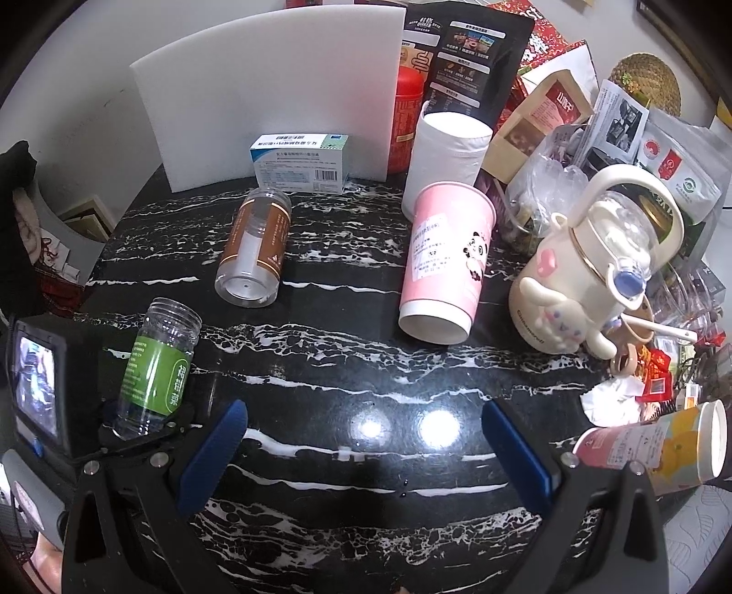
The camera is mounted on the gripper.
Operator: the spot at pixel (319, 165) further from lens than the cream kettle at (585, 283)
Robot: Yes.
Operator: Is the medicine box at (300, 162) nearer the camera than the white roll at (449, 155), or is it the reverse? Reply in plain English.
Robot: Comparing the medicine box at (300, 162) with the white roll at (449, 155), the nearer to the camera is the white roll.
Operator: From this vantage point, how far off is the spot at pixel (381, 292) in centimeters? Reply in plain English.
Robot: The depth at the spot at pixel (381, 292) is 28.3 cm.
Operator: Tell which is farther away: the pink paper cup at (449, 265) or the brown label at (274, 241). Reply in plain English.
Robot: Between the pink paper cup at (449, 265) and the brown label at (274, 241), the more distant from the lens is the brown label.
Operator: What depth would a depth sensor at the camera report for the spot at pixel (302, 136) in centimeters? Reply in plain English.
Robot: As far as I can tell, the spot at pixel (302, 136) is 30.2 cm from the camera.
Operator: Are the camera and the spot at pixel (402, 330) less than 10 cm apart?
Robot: No.
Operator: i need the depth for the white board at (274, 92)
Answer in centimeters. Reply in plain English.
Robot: The camera is separated from the white board at (274, 92) by 24.8 cm.
